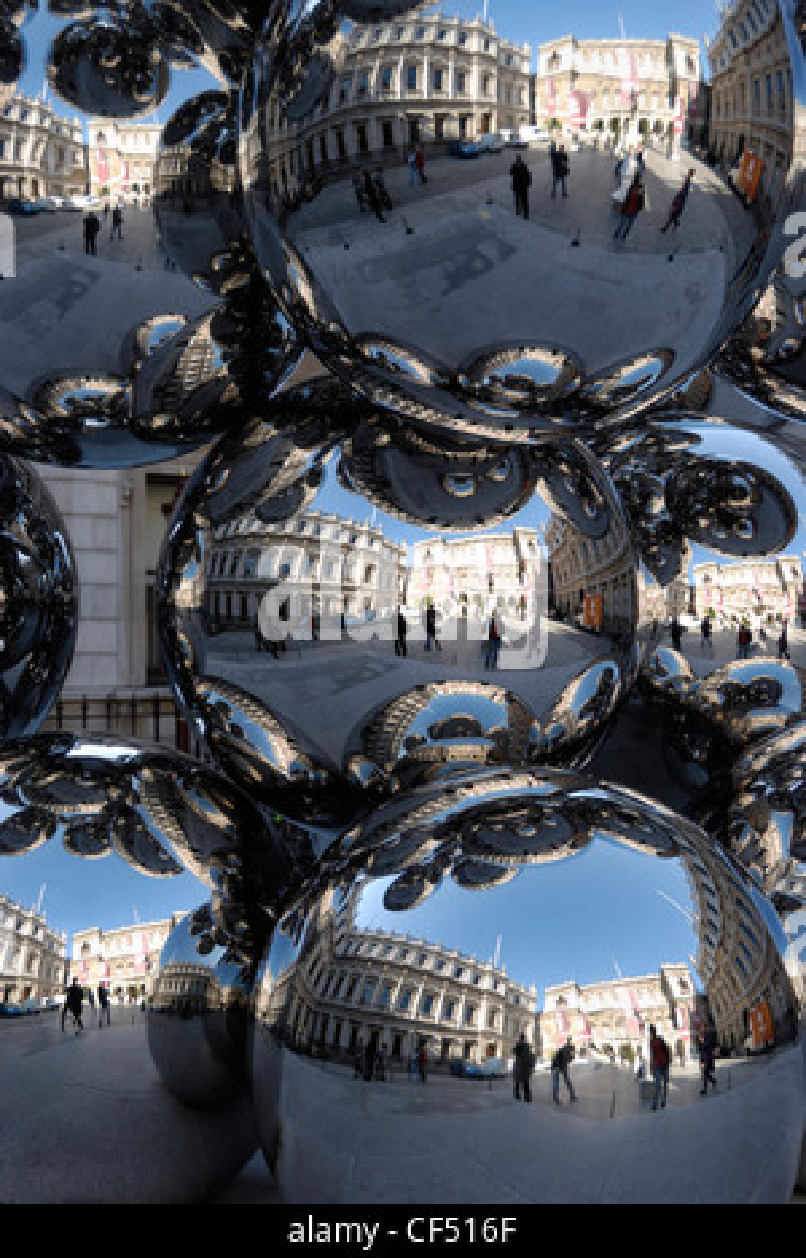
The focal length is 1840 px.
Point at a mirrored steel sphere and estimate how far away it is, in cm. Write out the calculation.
Position in the image: (396, 603)
Edge pixels: (159, 598), (643, 608)
Span in the image = sqrt((643 - 159)^2 + (608 - 598)^2) = 484 px
Physical span ≈ 98.0 cm
Distance = focal length * physical span / span in the image = 1840 * 98.0 / 484 = 372.6 cm
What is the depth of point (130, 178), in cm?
364.0
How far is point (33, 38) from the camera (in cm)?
365.6
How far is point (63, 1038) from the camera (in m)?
3.33
